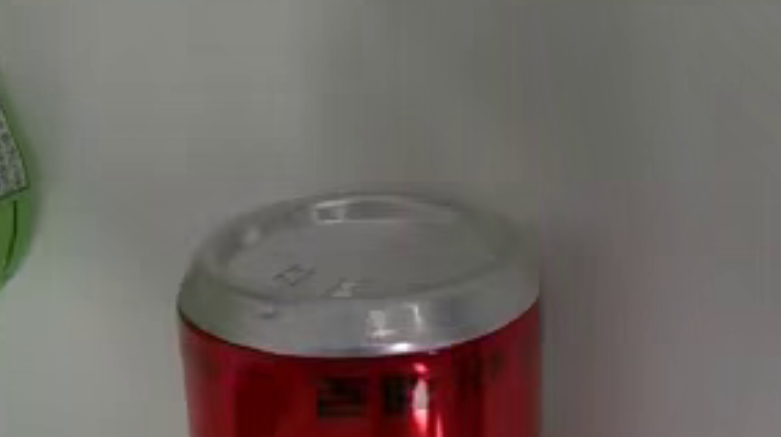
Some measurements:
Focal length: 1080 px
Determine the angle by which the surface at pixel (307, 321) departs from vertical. 25°
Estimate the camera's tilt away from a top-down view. 31°
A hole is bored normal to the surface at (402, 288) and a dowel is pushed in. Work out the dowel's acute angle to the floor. 1°
